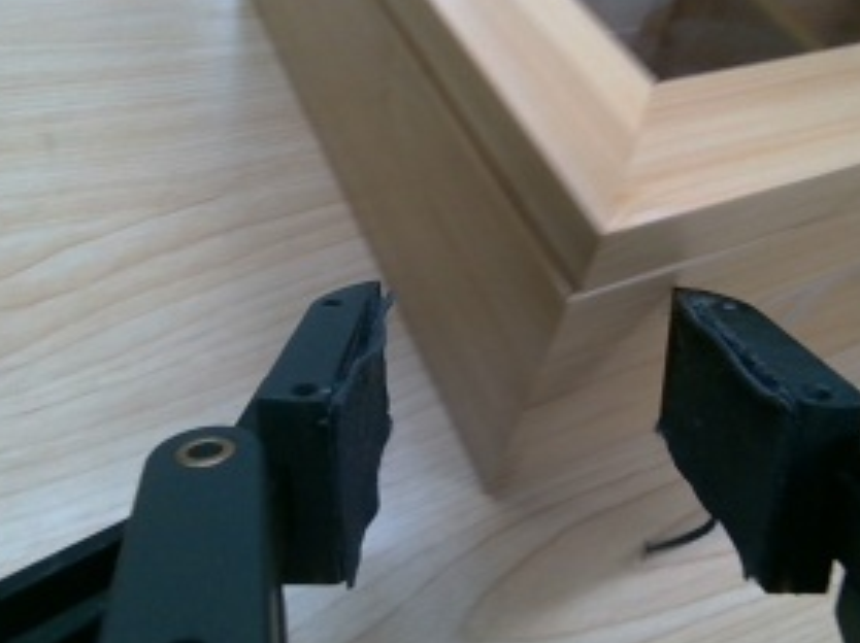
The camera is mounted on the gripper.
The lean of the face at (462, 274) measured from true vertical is 3°.
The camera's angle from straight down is 35°.
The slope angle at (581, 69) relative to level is 2°.
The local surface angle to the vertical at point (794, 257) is 3°.
